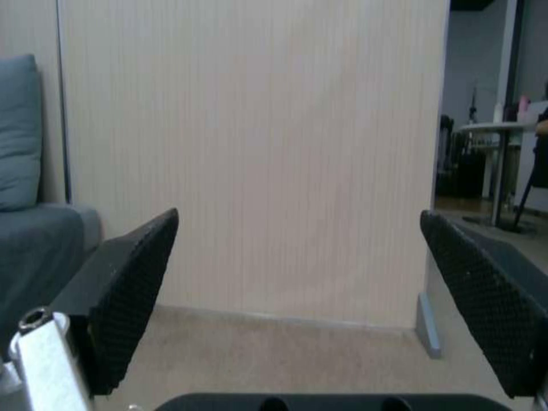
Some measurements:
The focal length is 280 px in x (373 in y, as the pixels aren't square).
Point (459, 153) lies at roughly 481.2 cm from the camera.
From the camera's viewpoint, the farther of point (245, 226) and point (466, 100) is point (466, 100).
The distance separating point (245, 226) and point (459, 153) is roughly 513.4 cm.
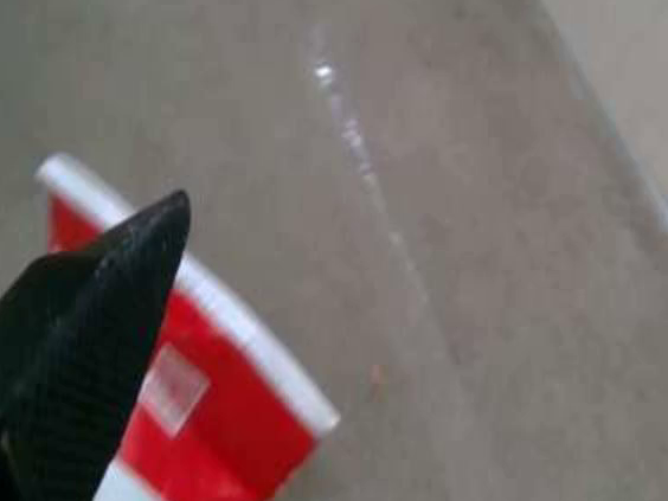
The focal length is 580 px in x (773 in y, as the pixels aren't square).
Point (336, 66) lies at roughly 50.3 cm from the camera.
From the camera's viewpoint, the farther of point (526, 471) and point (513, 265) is point (513, 265).
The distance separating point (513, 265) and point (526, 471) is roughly 14.2 cm.
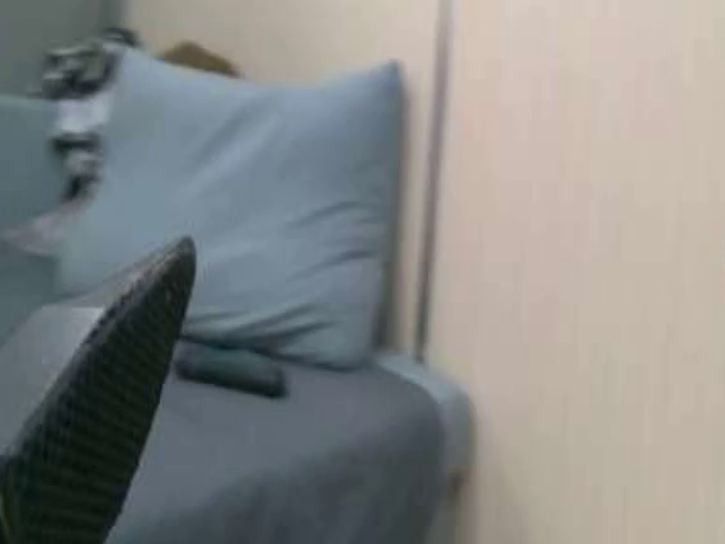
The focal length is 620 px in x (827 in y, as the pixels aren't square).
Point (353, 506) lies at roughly 81.7 cm from the camera.
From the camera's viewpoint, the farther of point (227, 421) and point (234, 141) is point (234, 141).
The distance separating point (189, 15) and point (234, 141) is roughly 60.4 cm.
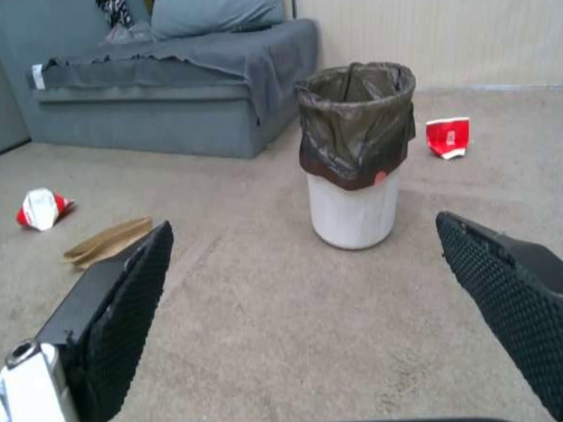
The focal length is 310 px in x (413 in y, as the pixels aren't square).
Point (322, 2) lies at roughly 154.5 cm from the camera.
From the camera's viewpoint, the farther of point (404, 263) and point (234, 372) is point (404, 263).
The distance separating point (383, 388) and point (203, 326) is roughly 28.9 cm.
